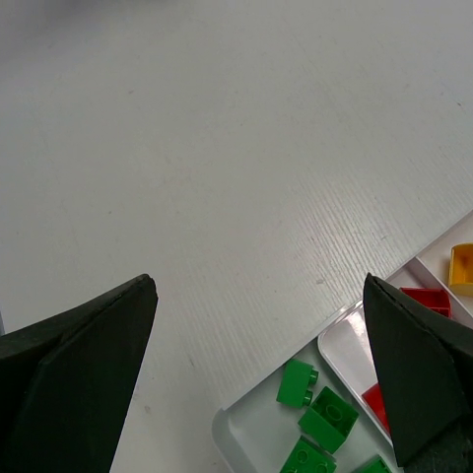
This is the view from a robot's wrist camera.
If the gripper wants to line up with the green brick at (306,458), which way should it move laterally?
A. right
B. left
A
Horizontally in the photo, is the path from the green lego at (328,421) to the tray at (256,431) to the right or to the left?
A. right
B. left
B
